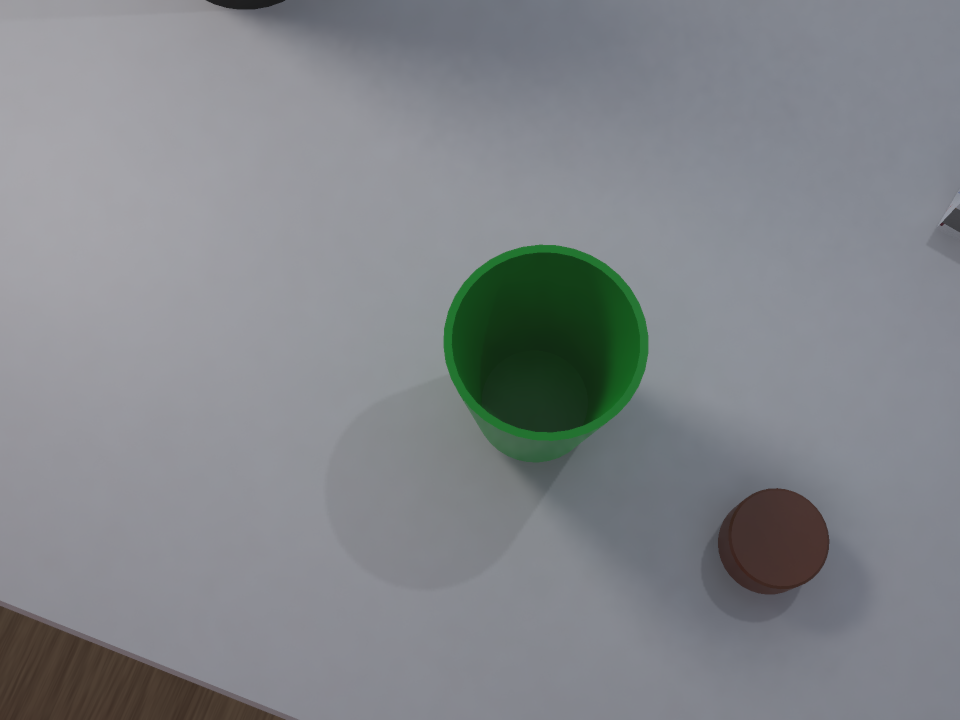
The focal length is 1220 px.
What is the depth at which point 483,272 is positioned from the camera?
43.8 cm

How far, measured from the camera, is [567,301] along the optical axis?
1.550ft

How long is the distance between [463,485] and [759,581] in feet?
0.41

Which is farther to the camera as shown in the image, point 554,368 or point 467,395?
point 554,368

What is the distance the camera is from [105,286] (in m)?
0.53

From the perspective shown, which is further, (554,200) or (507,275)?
(554,200)

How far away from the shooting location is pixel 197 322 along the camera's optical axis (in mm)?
528

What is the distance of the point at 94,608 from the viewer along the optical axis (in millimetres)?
494

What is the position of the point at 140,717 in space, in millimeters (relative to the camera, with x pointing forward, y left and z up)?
(1374, 384, -404)

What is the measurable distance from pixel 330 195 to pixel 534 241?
94mm

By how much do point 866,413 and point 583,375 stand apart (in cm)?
12.2

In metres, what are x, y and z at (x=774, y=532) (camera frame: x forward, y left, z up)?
(0.479, -0.116, -0.068)

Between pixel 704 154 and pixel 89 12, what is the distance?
294 mm

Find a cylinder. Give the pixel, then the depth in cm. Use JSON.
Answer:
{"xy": [773, 541], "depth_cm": 47.8}

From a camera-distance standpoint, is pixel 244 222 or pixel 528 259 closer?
pixel 528 259

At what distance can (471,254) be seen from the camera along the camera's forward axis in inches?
21.15

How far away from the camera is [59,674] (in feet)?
4.55

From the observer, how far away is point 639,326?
0.43m
